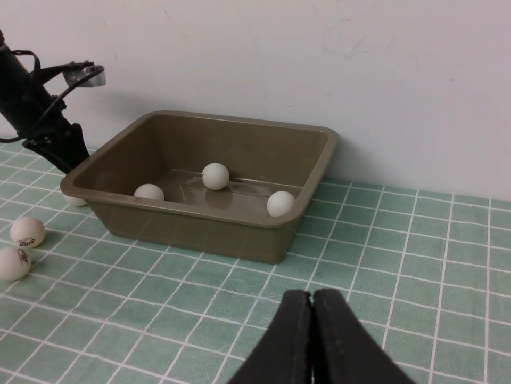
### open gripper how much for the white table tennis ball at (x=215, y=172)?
3.9 cm.

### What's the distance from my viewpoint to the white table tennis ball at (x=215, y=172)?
70.7 cm.

